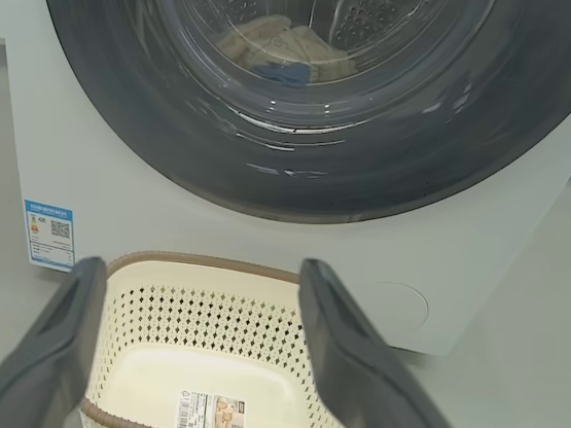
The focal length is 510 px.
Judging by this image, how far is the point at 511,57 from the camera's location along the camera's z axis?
0.43 metres

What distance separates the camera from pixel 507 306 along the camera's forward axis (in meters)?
0.85

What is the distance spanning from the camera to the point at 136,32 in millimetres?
440

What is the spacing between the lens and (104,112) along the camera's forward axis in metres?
0.47

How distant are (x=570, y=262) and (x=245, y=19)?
791mm

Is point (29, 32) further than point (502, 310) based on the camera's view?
No

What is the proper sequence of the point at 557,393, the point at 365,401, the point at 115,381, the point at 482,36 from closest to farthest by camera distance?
the point at 365,401, the point at 482,36, the point at 115,381, the point at 557,393

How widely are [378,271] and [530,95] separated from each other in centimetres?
25.3

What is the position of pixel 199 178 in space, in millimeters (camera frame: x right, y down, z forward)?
(-87, -36, 502)

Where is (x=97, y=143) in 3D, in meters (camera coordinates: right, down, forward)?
(-0.205, -0.077, 0.525)

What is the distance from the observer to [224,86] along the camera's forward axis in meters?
0.50

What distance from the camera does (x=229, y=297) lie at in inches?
23.46

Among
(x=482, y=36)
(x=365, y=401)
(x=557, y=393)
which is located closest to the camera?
(x=365, y=401)

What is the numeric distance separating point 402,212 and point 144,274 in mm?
286

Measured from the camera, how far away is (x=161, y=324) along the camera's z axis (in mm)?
603

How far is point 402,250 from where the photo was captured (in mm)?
587

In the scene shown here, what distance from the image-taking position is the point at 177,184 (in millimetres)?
553

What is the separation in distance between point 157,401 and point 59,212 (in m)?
0.26

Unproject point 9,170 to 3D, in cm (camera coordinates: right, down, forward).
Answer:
(-50.1, -7.9, 84.9)

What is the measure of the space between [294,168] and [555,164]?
243 millimetres

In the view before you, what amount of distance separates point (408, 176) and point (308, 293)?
403mm

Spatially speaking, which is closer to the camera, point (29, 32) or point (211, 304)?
point (29, 32)

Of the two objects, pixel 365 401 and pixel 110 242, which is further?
pixel 110 242
